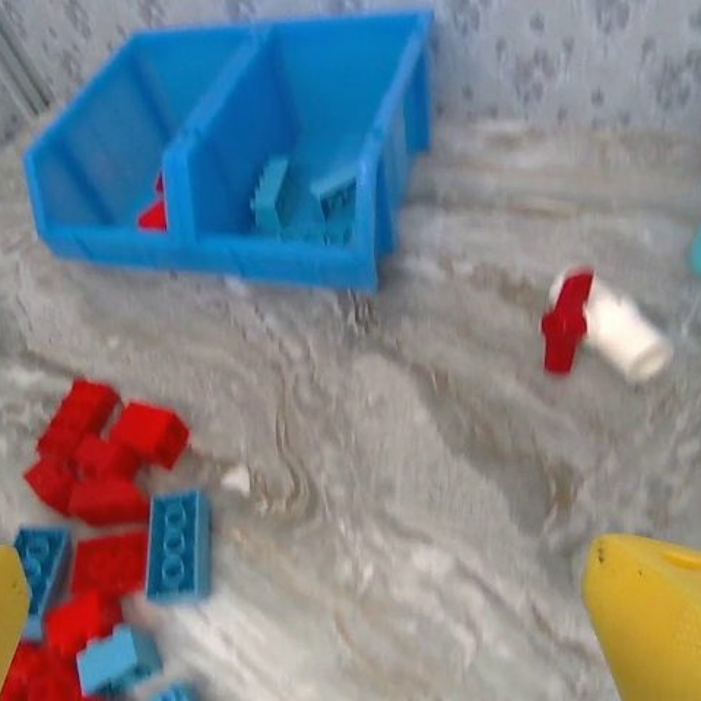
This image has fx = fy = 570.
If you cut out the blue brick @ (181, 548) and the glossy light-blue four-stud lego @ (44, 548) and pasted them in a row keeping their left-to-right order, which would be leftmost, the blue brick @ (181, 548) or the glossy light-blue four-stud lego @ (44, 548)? The glossy light-blue four-stud lego
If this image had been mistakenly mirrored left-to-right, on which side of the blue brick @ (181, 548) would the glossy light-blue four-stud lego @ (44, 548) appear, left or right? Right
